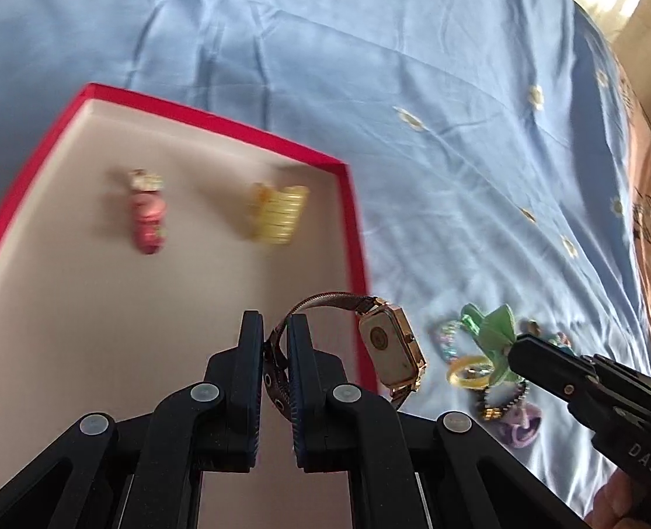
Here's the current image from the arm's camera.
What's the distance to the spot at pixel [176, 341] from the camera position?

17.2 centimeters

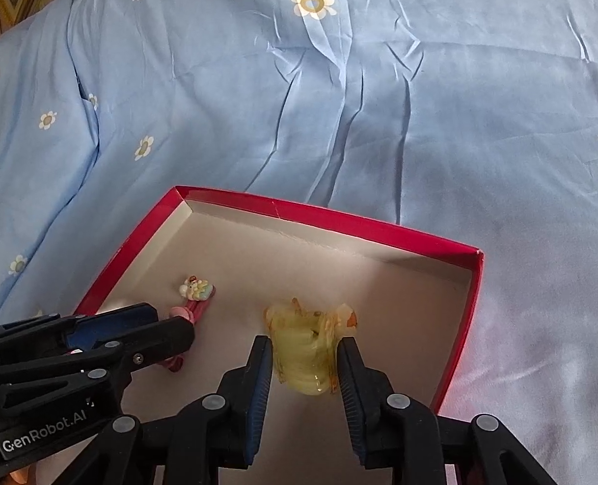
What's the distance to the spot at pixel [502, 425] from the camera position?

5.8 centimeters

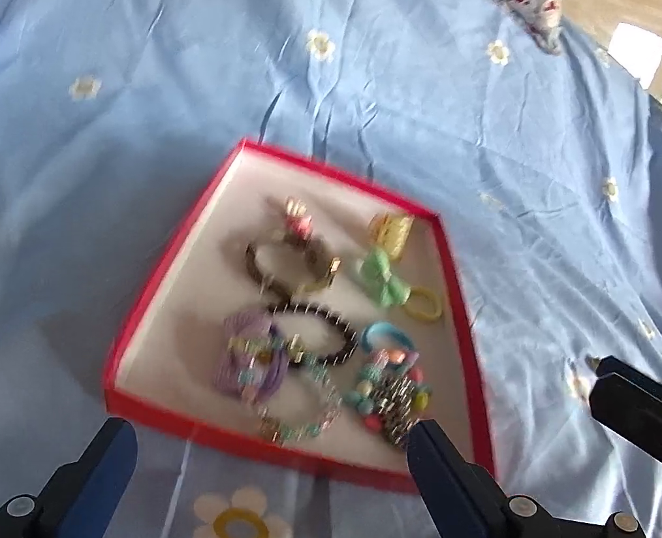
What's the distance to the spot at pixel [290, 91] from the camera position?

52.1 centimeters

